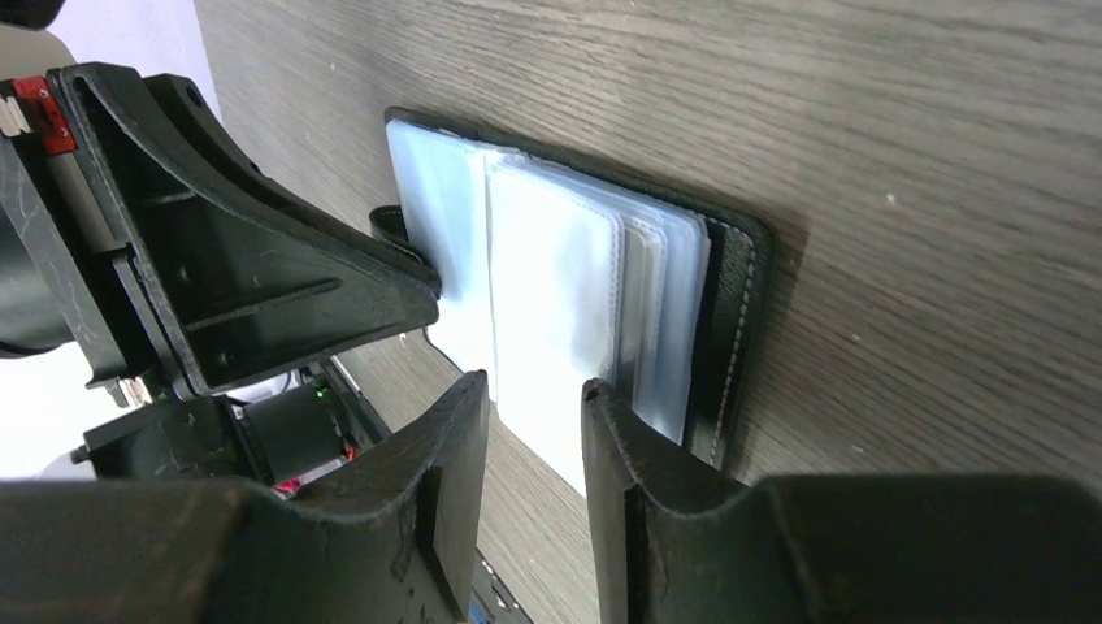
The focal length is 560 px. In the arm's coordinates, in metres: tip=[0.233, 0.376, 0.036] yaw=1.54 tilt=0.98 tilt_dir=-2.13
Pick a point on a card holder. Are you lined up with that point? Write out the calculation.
Card holder: at (740, 237)
Going straight down, the gripper lands at: (601, 358)
Offset right in the picture: about 0.042 m
Offset up in the picture: about 0.048 m
Picture right, in the arm's axes = (cos(yaw), sin(yaw)) = (cos(1.54), sin(1.54)) = (0.031, 1.000)
Picture up, in the arm's axes = (-sin(yaw), cos(yaw)) = (-1.000, 0.031)
Move = offset right * picture right + offset up * picture up = 0.042 * (0.031, 1.000) + 0.048 * (-1.000, 0.031) = (-0.047, 0.043) m
Target = tip + move = (0.233, 0.376) + (-0.047, 0.043) = (0.186, 0.419) m
Length of the move = sqrt((-0.047)^2 + 0.043^2) = 0.064 m
Lined up (within 0.02 m)? 0.064 >= 0.02, so no
